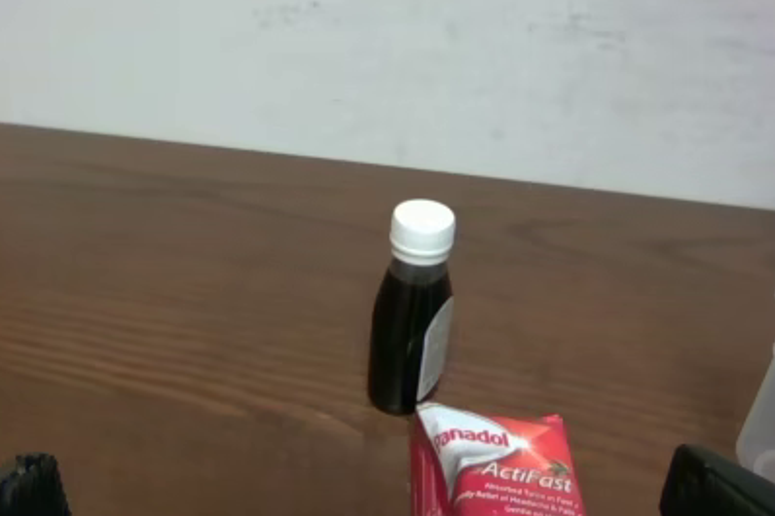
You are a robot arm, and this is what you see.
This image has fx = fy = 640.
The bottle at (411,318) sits 0.311 meters from the camera.
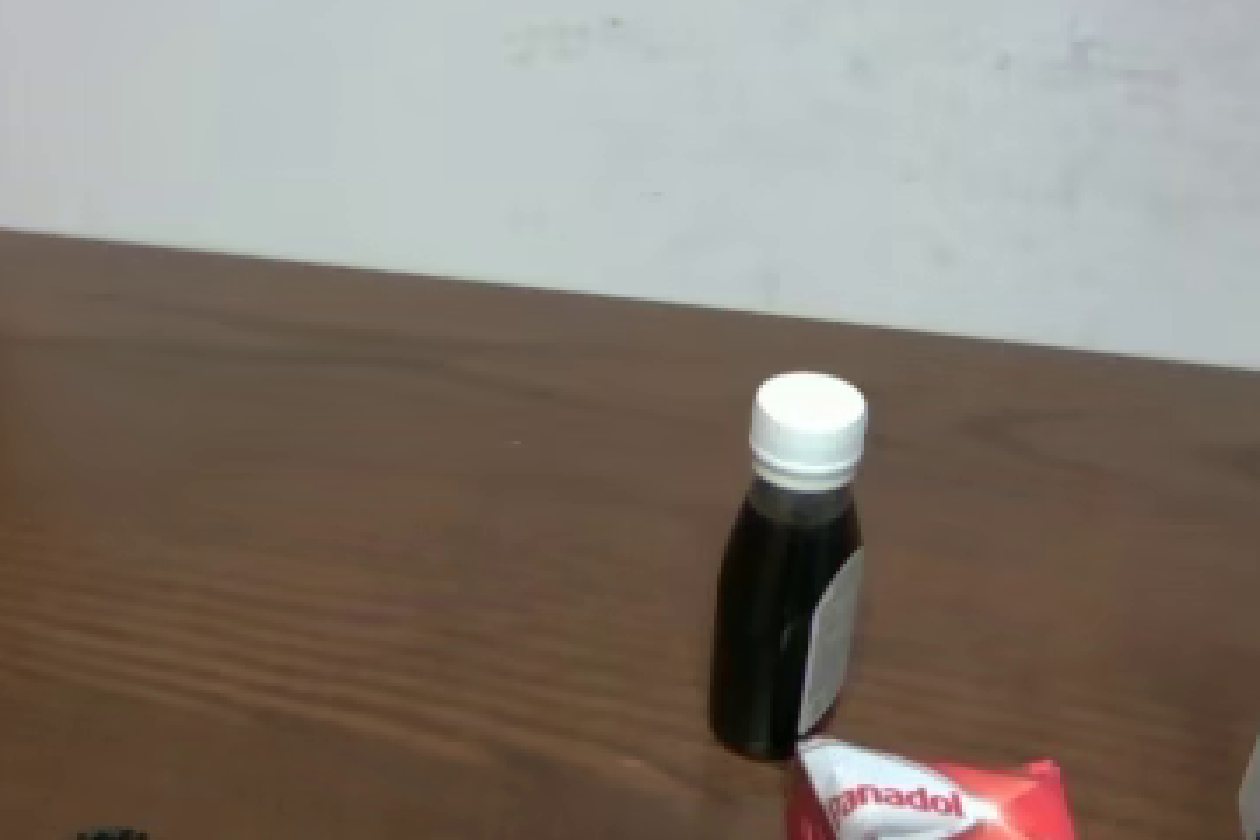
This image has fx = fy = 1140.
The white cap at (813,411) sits 0.294 meters from the camera.
